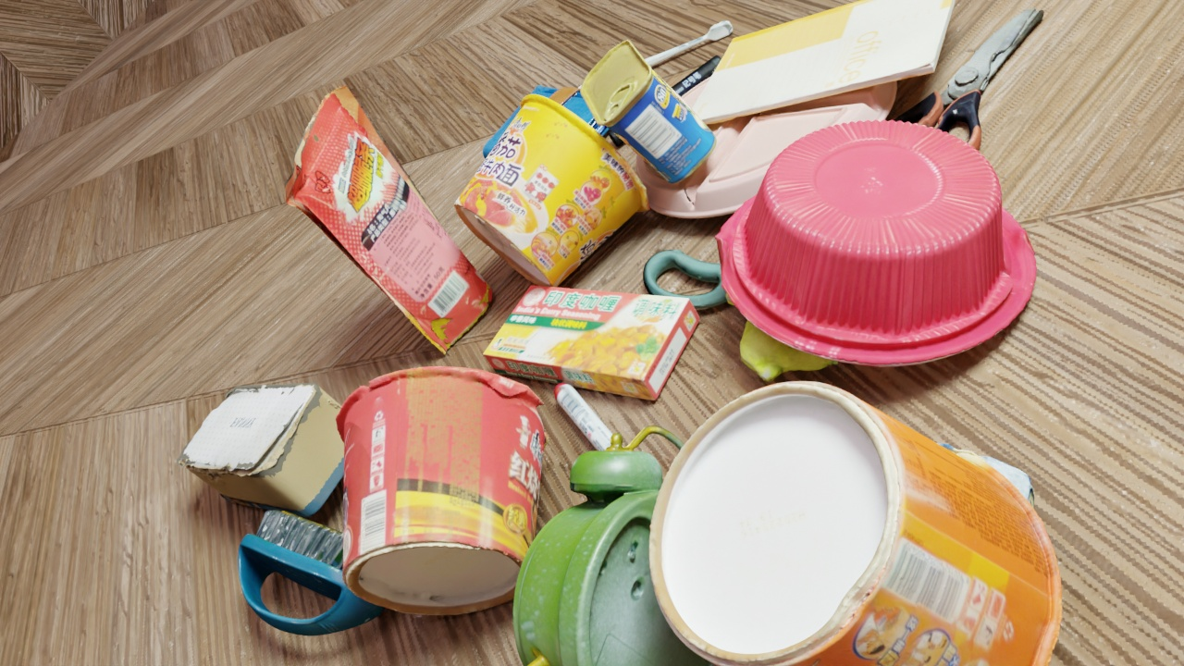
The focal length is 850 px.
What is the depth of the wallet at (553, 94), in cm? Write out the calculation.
Opposite edges: (482, 151), (609, 131)
Real size across the line of sight: about 13.4 cm
Apparent size = sqrt((609 - 482)^2 + (151 - 131)^2) = 129 px
Distance from the camera = focal length * real size / apparent size = 850 * 13.4 / 129 = 88.3 cm
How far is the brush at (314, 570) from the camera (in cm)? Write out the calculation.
Opposite edges: (250, 607), (380, 607)
Real size across the line of sight: about 8.9 cm
Apparent size = 380 - 250 = 130 px
Distance from the camera = focal length * real size / apparent size = 850 * 8.9 / 130 = 58.2 cm
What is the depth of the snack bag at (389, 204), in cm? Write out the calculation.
Opposite edges: (305, 127), (457, 340)
Real size across the line of sight: about 21.5 cm
Apparent size = sqrt((457 - 305)^2 + (340 - 127)^2) = 262 px
Distance from the camera = focal length * real size / apparent size = 850 * 21.5 / 262 = 69.8 cm
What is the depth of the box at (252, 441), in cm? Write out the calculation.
Opposite edges: (180, 456), (342, 456)
Real size across the line of sight: about 12.9 cm
Apparent size = 342 - 180 = 162 px
Distance from the camera = focal length * real size / apparent size = 850 * 12.9 / 162 = 67.7 cm
